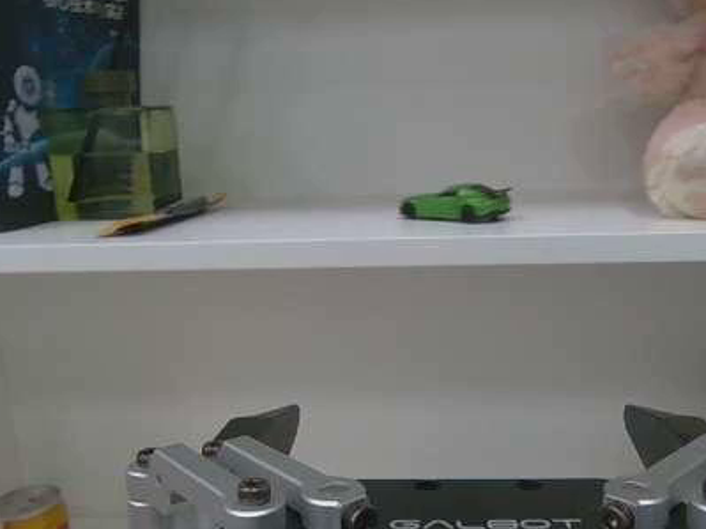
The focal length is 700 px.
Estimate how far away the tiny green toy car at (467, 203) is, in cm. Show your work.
Physical size ≈ 7.7 cm
Edges: (402, 203), (510, 203)
Size in pixels = 510 - 402 = 108 px
Depth = focal length × physical size / size in pixels = 700 × 7.7 / 108 = 49.9 cm
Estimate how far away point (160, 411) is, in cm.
72.9
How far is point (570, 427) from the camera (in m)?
0.695
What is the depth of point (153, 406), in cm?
72.8
